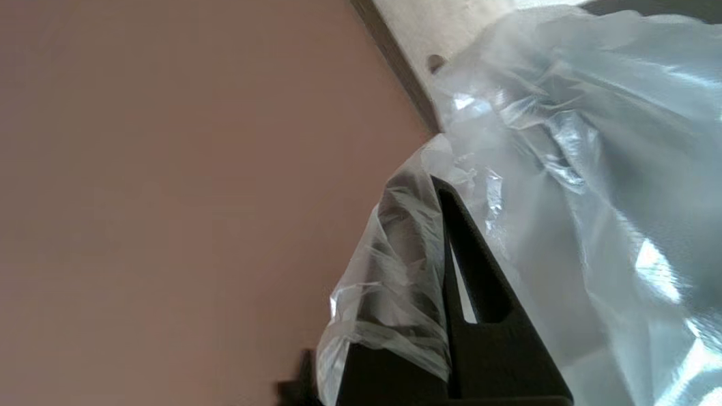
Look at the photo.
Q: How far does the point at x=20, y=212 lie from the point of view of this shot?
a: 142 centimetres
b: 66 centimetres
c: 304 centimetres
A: b
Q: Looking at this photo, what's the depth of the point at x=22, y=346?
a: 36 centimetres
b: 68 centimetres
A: b
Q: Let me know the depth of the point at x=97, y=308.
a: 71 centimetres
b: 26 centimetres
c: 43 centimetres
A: a
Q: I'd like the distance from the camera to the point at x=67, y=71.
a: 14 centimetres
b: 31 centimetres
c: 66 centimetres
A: c
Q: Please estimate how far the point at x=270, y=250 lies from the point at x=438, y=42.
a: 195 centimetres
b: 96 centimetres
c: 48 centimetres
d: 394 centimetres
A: c
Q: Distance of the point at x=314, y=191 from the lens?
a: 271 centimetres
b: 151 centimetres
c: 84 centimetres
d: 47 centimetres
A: c
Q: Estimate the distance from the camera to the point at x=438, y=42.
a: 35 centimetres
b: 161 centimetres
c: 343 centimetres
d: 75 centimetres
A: d
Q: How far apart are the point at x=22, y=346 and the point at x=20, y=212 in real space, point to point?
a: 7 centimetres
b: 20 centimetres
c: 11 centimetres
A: b
